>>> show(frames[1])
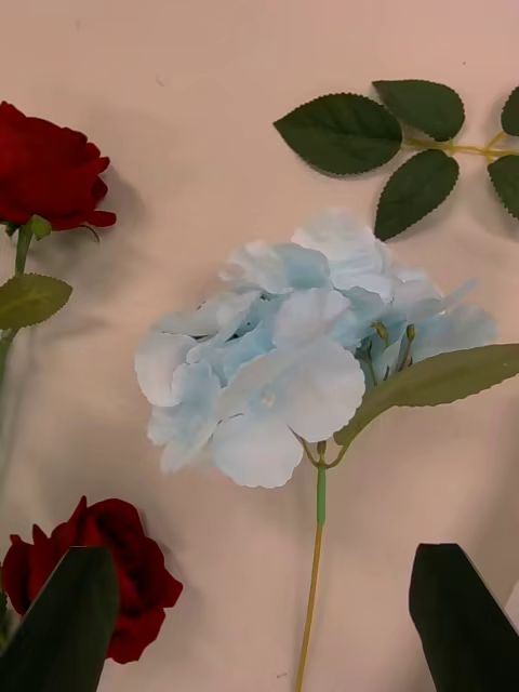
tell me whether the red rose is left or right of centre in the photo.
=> Left
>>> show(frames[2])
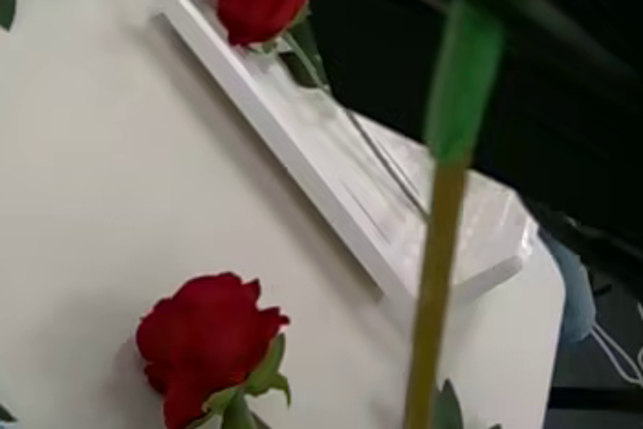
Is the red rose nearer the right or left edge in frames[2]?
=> Left
